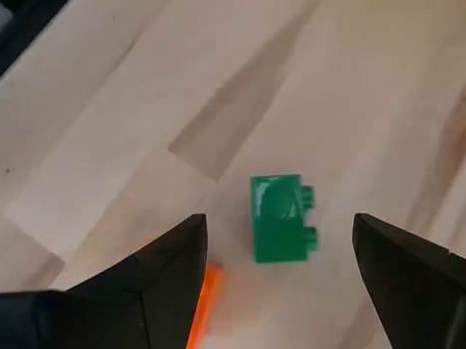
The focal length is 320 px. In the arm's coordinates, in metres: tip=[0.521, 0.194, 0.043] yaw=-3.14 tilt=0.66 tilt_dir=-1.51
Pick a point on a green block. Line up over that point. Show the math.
Green block: at (283, 219)
Going straight down, the gripper lands at: (283, 231)
Gap right in the image ≈ 0.000 m
Gap up in the image ≈ 0.004 m
Image right, in the arm's axes = (cos(yaw), sin(yaw)) = (cos(-3.14), sin(-3.14)) = (-1.000, -0.002)
Image up, in the arm's axes = (-sin(yaw), cos(yaw)) = (0.002, -1.000)
Move = gap right × image right + gap up × image up = 0.000 × (-1.000, -0.002) + 0.004 × (0.002, -1.000) = (0.000, -0.004) m
New position = tip + move = (0.521, 0.194) + (0.000, -0.004) = (0.521, 0.190) m
Length of the move = √(0.000² + (-0.004)²) = 0.004 m
Lined up before the move (within 0.02 m)? 0.004 < 0.02, so yes
